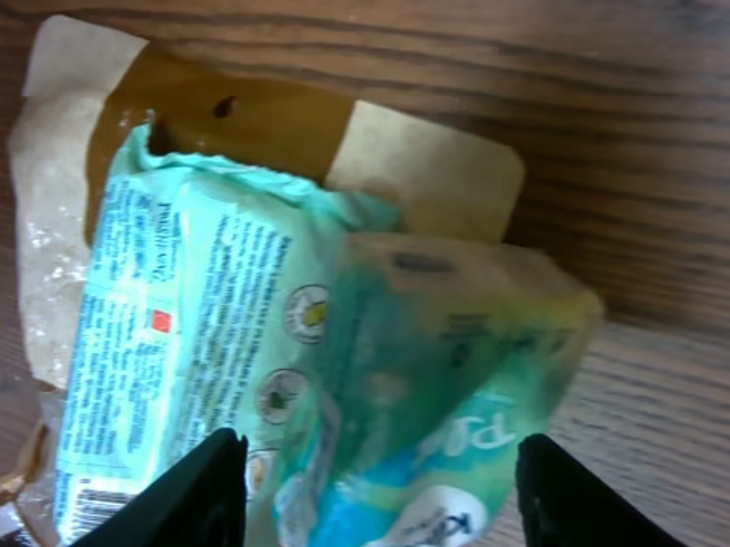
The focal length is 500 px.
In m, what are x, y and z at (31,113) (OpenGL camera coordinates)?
(-0.101, 0.049, -0.158)

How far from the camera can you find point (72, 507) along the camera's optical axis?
13.2cm

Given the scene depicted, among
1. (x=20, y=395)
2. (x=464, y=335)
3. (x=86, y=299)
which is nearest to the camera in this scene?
(x=464, y=335)

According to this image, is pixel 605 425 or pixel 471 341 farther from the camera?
pixel 605 425

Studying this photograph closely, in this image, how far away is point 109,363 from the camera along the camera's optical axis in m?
0.128

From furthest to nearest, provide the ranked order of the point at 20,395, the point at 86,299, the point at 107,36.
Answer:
the point at 20,395
the point at 107,36
the point at 86,299

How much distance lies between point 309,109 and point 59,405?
0.119m

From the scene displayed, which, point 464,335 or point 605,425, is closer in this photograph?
point 464,335

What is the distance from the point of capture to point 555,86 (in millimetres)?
105

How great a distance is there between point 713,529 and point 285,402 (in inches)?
4.18

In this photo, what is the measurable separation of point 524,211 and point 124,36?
0.126m

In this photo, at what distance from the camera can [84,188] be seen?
147 mm

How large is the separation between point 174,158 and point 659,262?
0.368ft

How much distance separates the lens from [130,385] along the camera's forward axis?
0.414ft

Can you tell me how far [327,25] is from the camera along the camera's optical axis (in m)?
0.125

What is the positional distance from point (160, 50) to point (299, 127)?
0.053 m

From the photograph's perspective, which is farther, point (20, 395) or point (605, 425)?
point (20, 395)

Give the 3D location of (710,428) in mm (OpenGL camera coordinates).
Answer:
(79, -35, -109)

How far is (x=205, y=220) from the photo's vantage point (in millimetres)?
114

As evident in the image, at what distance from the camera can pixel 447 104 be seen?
4.60 inches

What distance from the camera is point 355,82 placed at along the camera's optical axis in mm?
126

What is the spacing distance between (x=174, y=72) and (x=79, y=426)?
9.8 centimetres

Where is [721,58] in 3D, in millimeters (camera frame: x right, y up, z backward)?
(68, 41, -91)
